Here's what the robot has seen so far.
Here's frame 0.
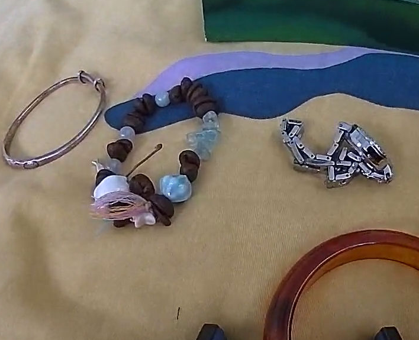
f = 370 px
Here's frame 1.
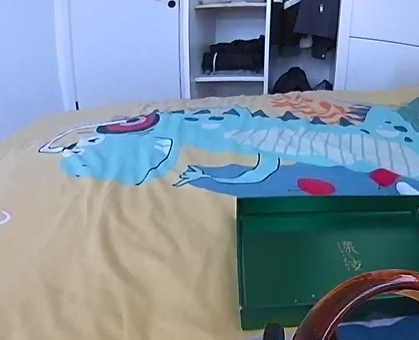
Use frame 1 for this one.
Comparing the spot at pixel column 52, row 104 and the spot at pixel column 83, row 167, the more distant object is the spot at pixel column 52, row 104.
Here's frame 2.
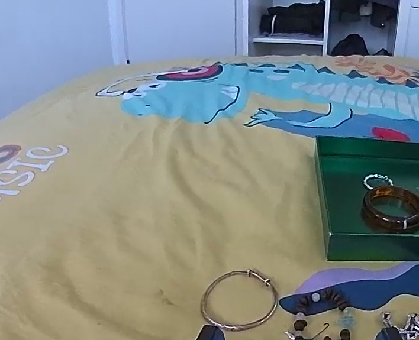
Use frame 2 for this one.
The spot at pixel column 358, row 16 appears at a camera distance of 1676 mm.
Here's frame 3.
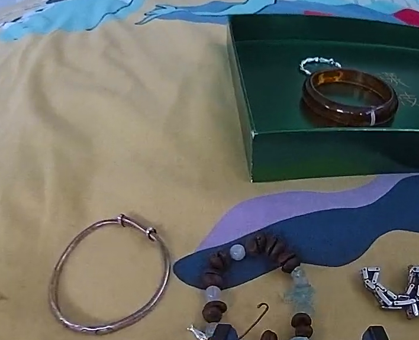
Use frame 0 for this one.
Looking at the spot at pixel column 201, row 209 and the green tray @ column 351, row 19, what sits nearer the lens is the spot at pixel column 201, row 209.
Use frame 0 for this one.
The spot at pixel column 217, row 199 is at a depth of 135 mm.
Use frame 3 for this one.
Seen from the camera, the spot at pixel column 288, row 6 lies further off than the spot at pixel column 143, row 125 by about 216 mm.
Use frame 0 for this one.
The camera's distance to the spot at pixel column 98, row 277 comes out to 122 mm.
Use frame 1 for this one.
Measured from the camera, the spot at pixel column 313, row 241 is 477 mm away.
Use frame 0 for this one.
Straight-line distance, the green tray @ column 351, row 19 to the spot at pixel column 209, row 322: 163 mm.
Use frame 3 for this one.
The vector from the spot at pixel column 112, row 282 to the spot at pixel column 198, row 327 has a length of 52 mm.
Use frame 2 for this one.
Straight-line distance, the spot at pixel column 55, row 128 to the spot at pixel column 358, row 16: 1575 mm.
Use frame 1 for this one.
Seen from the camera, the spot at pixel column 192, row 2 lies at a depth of 1674 mm.
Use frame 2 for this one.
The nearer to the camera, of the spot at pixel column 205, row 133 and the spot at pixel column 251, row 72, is the spot at pixel column 205, row 133.
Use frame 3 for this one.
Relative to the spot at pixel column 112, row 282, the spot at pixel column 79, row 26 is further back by 317 mm.
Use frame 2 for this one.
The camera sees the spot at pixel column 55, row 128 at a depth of 778 mm.
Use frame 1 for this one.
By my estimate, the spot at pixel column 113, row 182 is 686 mm from the camera.
